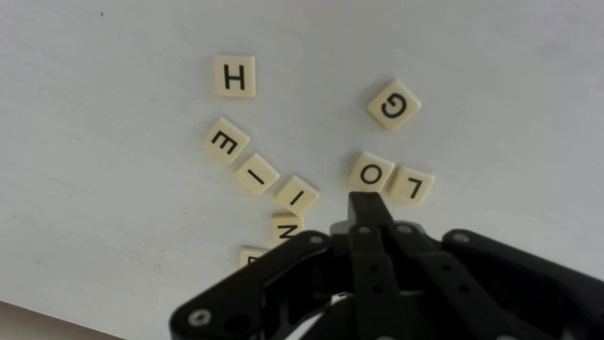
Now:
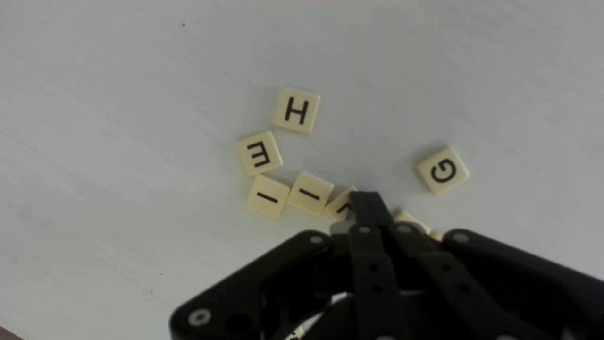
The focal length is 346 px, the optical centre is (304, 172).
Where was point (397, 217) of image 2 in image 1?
[359, 159]
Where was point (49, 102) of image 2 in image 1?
[10, 118]
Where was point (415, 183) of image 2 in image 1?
[369, 122]
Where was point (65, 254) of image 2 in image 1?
[75, 248]
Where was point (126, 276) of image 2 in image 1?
[132, 256]
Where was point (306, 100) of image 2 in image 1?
[240, 64]
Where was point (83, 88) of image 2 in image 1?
[34, 98]
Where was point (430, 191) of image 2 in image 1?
[384, 127]
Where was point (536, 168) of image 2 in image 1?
[489, 83]
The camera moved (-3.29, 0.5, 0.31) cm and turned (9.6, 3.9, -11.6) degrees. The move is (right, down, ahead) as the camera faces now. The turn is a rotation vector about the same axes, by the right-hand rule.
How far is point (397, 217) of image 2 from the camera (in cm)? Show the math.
In image 1: (359, 159)
Lens distortion: small
Corrected for the turn = (359, 159) rotated by (-9.6, -3.9, 11.6) degrees = (331, 226)
Parallax in x = 331 - 397 = -66 px
Pixels from centre = 331 - 304 = 27 px
Depth = (focal length · move right - pixels from centre · move ahead) / parallax = (346 · (-3.29) - 27 · 0.31) / (-66) = (-1138.34 - 8.37) / (-66) = -1146.71 / (-66) = 17.4 cm
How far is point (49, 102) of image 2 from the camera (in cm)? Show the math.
In image 1: (10, 118)
Lens distortion: small
Corrected for the turn = (10, 118) rotated by (-9.6, -3.9, 11.6) degrees = (-12, 112)
Parallax in x = -12 - 49 = -61 px
Pixels from centre = -12 - 304 = -316 px
Depth = (focal length · move right - pixels from centre · move ahead) / parallax = (346 · (-3.29) - (-316) · 0.31) / (-61) = (-1138.34 - (-97.96)) / (-61) = -1040.38 / (-61) = 17.1 cm
